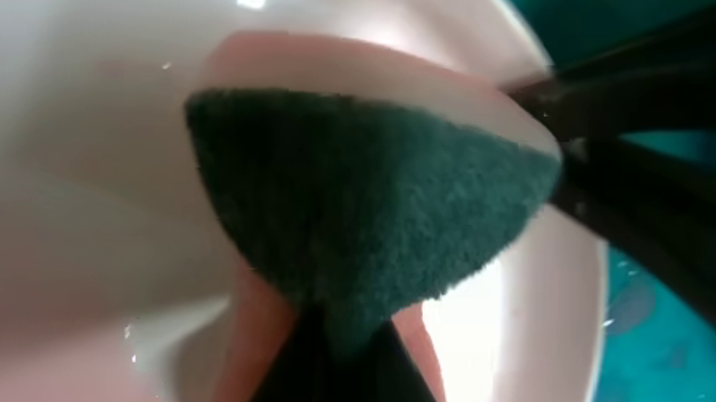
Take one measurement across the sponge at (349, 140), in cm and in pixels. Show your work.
True size: about 5.5 cm
Edge pixels: (261, 34), (463, 276)
Size in pixels = sqrt((463 - 261)^2 + (276 - 34)^2) = 315 px
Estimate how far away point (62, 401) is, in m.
0.101
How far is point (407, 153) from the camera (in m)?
0.070
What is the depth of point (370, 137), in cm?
6.9
